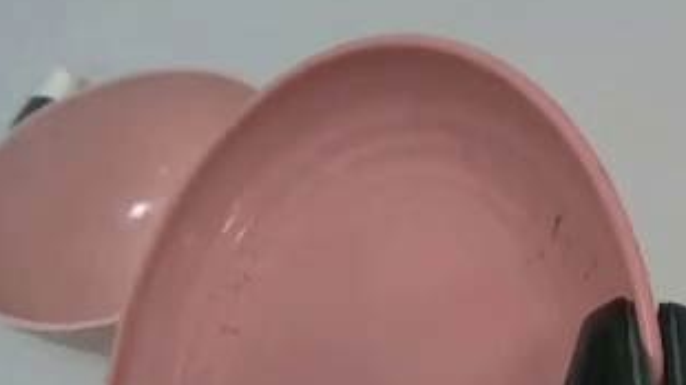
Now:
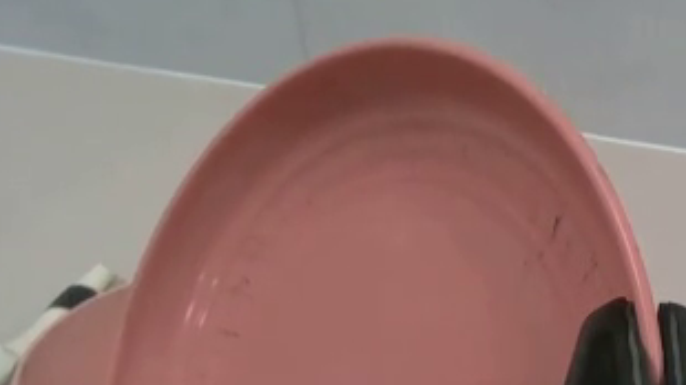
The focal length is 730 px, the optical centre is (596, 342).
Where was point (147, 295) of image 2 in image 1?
moved
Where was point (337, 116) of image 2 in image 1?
moved
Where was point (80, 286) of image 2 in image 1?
[40, 97]
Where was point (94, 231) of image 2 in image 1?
[56, 23]
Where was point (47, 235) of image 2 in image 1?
[4, 32]
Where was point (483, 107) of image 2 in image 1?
moved
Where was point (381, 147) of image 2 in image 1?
moved
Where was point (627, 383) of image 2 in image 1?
on the gripper
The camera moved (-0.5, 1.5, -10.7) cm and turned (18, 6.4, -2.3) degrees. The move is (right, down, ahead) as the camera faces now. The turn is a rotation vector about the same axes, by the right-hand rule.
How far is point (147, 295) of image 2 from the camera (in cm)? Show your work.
Same point in image 1: it moved, so can't triangulate
Depth: about 19.7 cm
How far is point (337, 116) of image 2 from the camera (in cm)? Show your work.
Same point in image 1: it moved, so can't triangulate
Depth: about 17.8 cm
